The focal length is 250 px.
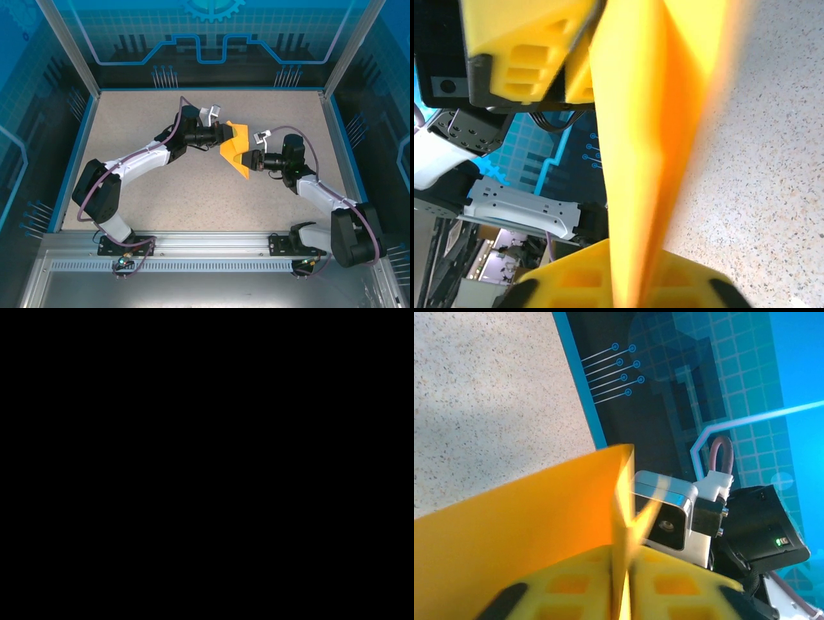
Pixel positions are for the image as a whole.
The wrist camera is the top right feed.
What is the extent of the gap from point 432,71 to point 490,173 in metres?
0.681

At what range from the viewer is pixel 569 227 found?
470mm

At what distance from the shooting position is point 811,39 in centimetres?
29.7

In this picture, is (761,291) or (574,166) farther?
(574,166)

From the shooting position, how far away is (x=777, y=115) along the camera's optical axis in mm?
307

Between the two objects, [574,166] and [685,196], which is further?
[574,166]

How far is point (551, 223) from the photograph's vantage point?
461 mm

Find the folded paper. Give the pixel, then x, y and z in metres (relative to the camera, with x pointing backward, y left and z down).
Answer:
[651,129], at (-0.050, -0.006, -0.005)

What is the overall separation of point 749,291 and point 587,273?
0.892 feet

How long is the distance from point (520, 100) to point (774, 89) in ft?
1.101

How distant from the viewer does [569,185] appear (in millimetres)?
839

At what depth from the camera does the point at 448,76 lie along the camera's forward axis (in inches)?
4.45

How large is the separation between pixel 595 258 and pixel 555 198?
2.652 feet

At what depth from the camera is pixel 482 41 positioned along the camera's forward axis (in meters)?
0.061

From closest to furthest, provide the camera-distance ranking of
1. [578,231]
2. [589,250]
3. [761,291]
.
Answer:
[589,250]
[761,291]
[578,231]

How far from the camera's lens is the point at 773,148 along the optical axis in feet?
0.975

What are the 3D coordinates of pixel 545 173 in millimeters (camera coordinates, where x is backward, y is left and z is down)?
(-809, 233, 63)

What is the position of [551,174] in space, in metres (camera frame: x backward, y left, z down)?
(-0.815, 0.218, 0.066)
